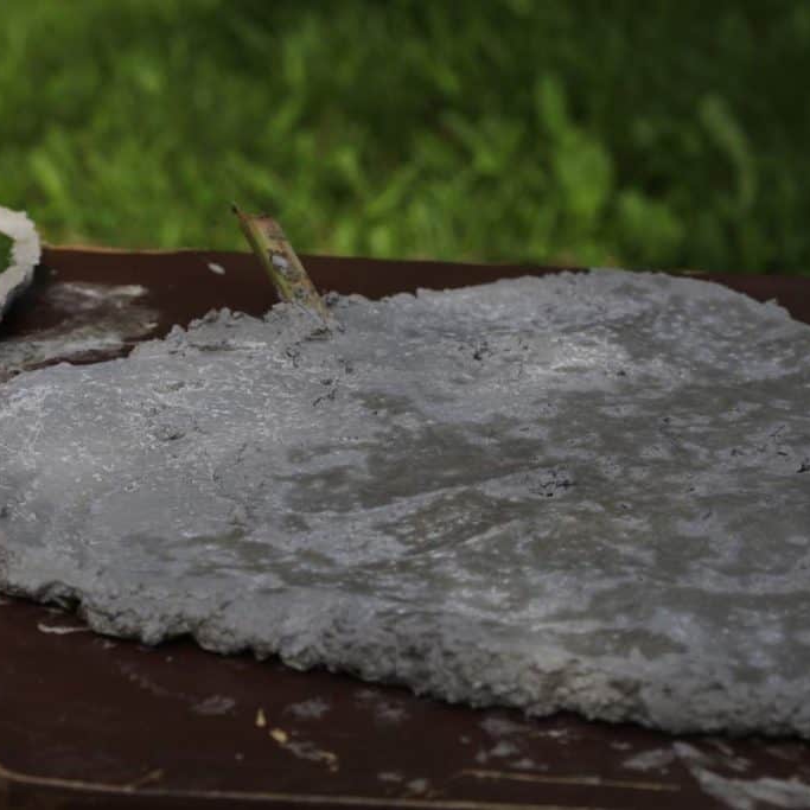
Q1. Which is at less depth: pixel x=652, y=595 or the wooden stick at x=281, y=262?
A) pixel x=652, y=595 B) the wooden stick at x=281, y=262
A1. A

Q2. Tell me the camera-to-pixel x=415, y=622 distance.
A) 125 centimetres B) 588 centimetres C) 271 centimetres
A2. A

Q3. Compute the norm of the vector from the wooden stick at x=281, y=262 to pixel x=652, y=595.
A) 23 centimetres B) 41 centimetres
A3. B

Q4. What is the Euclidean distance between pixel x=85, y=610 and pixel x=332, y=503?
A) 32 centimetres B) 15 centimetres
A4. B

